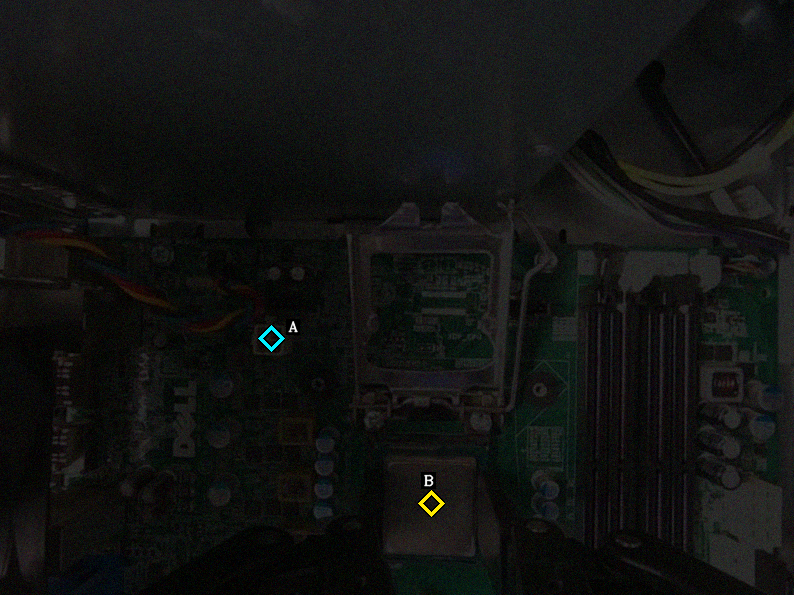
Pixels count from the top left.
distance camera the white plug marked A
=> ~15.7 centimeters.
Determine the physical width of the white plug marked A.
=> ~1.3 centimeters.
